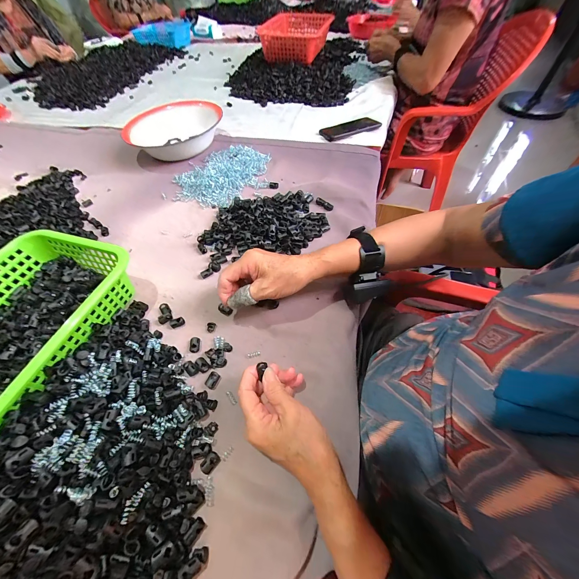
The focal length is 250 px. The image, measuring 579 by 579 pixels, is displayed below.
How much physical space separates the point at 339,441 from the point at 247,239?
1.113 ft

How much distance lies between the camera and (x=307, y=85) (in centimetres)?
89.8

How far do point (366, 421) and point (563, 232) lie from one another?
28.8 centimetres

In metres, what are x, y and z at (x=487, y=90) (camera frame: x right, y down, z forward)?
(0.800, -0.803, 1.002)

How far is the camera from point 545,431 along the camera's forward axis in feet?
0.564

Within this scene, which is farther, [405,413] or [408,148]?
[408,148]

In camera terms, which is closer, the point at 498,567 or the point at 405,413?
the point at 498,567

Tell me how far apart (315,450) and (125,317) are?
311mm

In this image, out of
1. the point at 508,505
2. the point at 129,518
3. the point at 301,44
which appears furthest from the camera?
the point at 301,44

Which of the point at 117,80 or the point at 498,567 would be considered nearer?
the point at 498,567

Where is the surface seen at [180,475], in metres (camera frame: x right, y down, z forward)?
(-0.115, 0.196, 0.261)

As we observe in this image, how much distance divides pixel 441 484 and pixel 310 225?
1.335ft

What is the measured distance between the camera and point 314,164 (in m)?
0.632

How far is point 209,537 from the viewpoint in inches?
9.62

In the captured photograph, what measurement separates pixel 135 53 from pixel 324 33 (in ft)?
3.458

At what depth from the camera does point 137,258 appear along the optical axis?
0.467 meters

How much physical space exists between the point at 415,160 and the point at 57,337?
127.9 cm

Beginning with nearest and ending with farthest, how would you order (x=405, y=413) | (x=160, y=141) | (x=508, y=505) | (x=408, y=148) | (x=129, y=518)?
1. (x=508, y=505)
2. (x=129, y=518)
3. (x=405, y=413)
4. (x=160, y=141)
5. (x=408, y=148)

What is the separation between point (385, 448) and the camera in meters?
0.290

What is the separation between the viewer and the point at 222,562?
0.762 feet

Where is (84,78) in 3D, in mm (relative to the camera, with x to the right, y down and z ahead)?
(-935, -963, 1130)

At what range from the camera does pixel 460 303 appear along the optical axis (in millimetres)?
424

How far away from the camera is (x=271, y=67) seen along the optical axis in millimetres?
952
